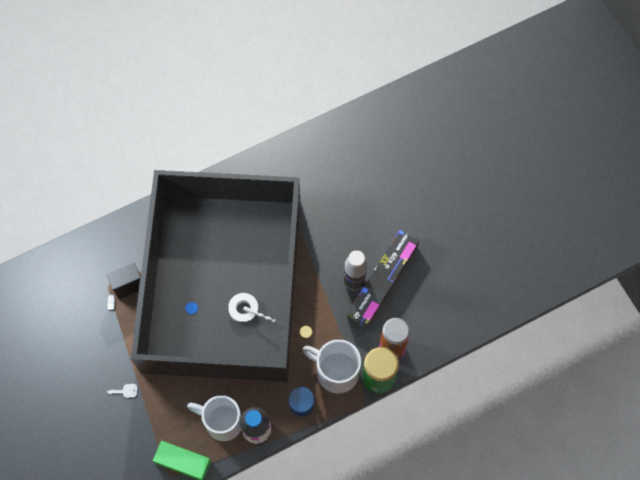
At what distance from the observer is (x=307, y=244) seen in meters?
2.306

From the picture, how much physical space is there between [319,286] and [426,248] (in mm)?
242

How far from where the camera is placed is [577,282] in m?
2.276

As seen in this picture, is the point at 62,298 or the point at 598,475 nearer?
the point at 62,298

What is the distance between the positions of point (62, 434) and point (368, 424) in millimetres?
1073

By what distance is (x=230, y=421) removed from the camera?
85.38 inches

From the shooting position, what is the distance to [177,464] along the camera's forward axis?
211.4 centimetres

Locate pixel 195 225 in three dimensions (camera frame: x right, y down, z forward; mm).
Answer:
(-265, -31, 2316)

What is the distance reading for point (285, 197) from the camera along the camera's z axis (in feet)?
7.567

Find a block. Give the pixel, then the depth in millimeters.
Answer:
[182,460], 2116 millimeters

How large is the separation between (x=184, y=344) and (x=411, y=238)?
0.518 metres

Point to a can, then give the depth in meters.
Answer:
[380,370], 2.086 meters

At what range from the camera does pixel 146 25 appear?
345.7 cm

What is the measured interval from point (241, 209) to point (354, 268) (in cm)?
31.6

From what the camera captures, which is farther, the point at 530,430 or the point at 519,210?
the point at 530,430

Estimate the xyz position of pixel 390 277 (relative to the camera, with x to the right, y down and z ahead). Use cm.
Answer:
(14.5, 7.7, 223.7)

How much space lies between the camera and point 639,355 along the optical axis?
10.102 ft

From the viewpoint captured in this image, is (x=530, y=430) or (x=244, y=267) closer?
(x=244, y=267)

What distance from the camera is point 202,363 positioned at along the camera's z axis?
6.872ft
